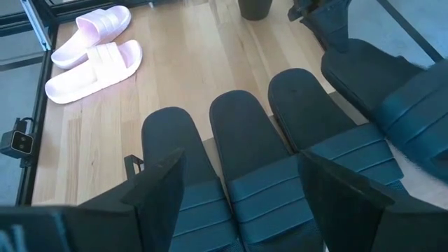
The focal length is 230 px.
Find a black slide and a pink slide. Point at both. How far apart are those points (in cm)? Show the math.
Black slide: pixel (260, 171), depth ≈ 23.5 cm
Pink slide: pixel (110, 65), depth ≈ 54.9 cm
Difference across the image ≈ 37.2 cm
Depth difference = 54.9 - 23.5 = 31.4 cm
Total distance = sqrt(difference across the image^2 + depth difference^2) = sqrt(37.2^2 + 31.4^2) = 48.7 cm
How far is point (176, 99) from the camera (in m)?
0.533
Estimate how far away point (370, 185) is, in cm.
6.7
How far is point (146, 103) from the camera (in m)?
0.535
